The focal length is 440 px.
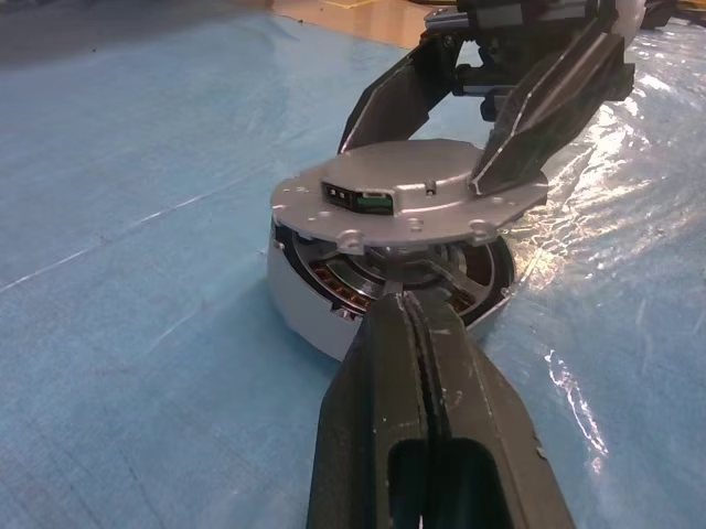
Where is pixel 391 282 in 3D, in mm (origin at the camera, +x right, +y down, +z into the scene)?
(12, 4, 143)

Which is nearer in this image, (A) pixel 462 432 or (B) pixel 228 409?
(A) pixel 462 432

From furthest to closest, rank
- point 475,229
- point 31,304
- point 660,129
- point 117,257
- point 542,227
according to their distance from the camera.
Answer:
point 660,129 > point 542,227 > point 117,257 > point 31,304 > point 475,229

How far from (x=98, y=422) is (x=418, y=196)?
12.6 centimetres

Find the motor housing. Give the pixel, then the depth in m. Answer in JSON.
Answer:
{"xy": [321, 314], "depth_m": 0.142}

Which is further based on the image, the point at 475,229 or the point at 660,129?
the point at 660,129

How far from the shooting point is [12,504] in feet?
0.399

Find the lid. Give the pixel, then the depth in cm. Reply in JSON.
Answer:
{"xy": [410, 205], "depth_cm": 12.1}

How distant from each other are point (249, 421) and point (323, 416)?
8.6 centimetres

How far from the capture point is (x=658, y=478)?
139mm

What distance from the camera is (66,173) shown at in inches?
9.80

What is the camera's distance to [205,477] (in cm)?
13.0

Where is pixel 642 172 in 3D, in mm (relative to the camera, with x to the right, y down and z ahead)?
(200, -68, 297)

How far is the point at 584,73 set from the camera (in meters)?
0.131

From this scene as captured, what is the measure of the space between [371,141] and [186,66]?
30.7 cm

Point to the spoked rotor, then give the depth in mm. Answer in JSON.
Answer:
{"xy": [436, 279], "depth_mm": 147}

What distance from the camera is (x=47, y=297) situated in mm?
179

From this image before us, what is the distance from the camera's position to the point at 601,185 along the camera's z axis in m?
0.279

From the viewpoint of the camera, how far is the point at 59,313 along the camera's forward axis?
17.3cm

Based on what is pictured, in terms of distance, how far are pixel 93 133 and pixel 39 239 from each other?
0.115 metres
